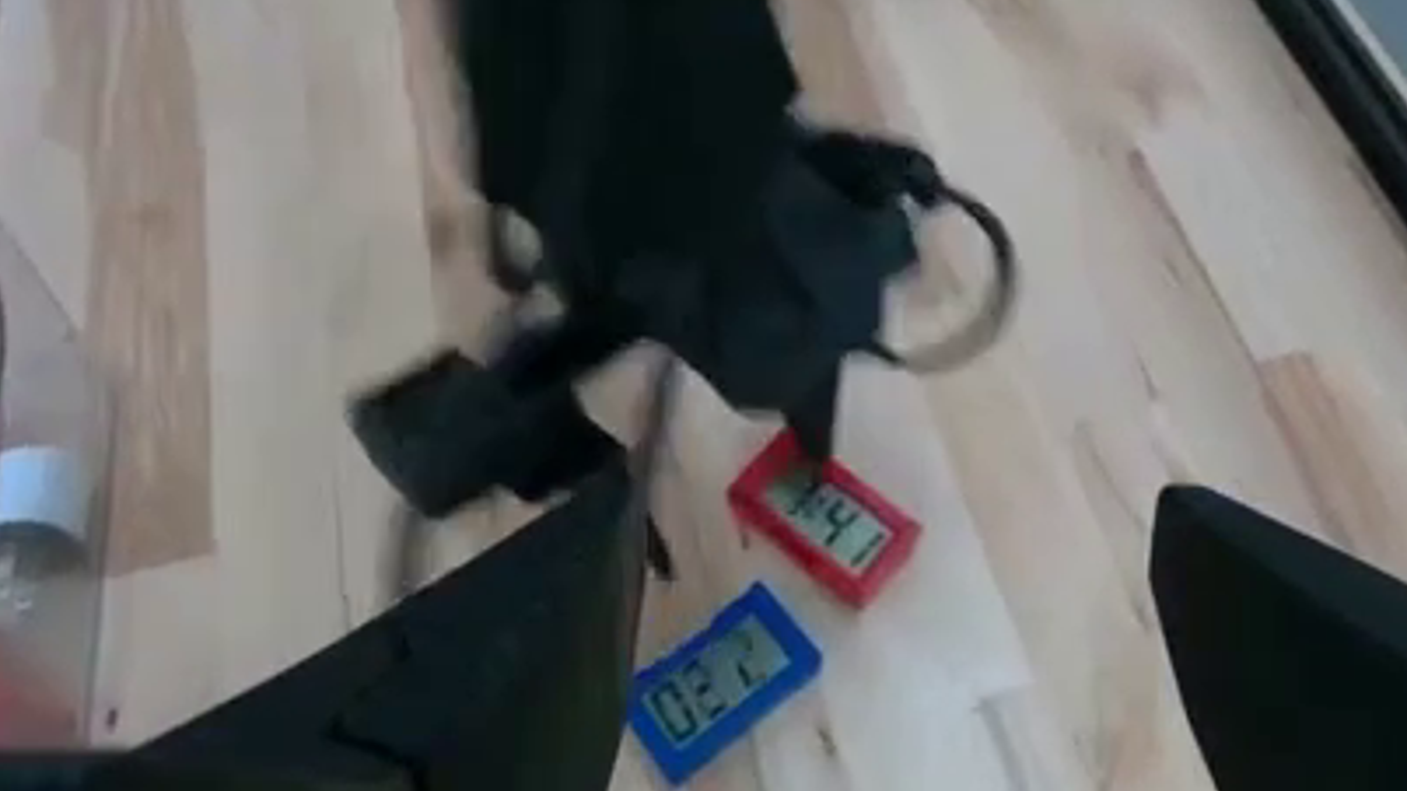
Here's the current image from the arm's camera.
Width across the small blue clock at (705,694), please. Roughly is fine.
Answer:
around 3 centimeters
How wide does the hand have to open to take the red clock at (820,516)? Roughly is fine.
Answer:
around 3 centimeters
